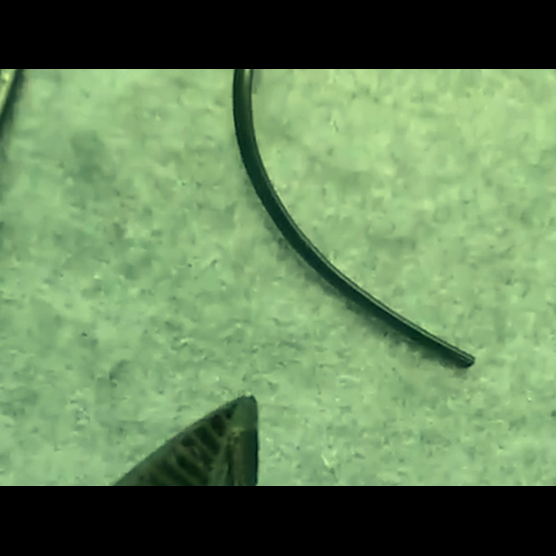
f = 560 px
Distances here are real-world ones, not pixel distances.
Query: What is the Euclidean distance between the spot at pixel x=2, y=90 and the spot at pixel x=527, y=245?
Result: 0.139 m
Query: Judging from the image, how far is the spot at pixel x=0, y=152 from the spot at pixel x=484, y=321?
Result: 0.130 m
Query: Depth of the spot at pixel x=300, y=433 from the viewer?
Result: 0.143 m
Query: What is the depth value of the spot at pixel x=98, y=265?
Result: 0.144 m
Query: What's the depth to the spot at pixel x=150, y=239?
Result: 0.145 m
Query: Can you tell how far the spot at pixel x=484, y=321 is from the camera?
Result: 0.148 m
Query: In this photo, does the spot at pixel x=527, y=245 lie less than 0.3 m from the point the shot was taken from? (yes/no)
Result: Yes
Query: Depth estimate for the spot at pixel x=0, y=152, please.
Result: 0.145 m
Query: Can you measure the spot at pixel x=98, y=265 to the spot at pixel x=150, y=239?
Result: 0.014 m
